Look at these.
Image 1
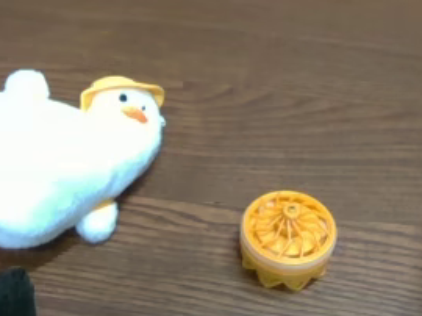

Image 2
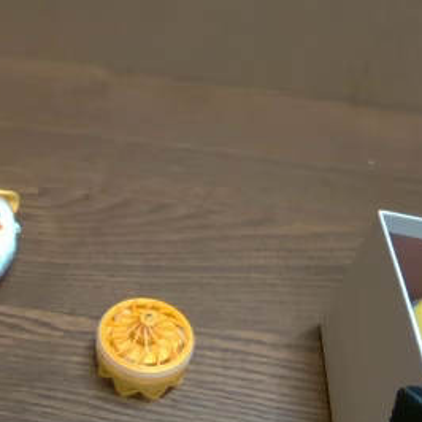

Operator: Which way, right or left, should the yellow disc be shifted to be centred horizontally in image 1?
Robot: Left
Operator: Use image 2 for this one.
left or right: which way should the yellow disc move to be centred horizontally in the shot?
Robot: Right
